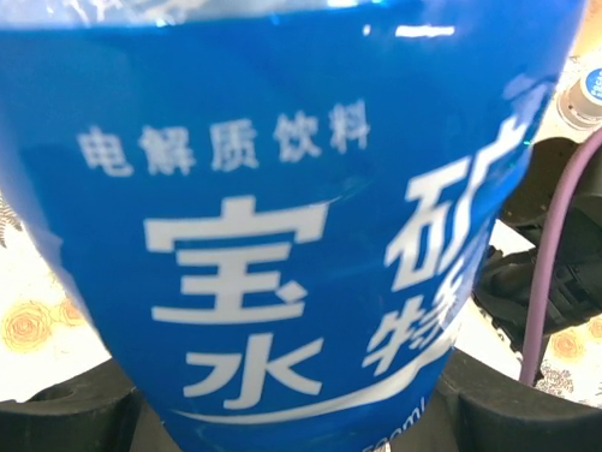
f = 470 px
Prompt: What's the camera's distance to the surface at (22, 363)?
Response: 384 millimetres

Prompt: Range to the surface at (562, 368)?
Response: 457 millimetres

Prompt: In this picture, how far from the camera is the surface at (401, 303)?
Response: 60 millimetres

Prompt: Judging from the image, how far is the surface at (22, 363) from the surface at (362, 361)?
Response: 410 millimetres

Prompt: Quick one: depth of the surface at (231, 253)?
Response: 50 millimetres

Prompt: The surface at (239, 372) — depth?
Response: 62 millimetres

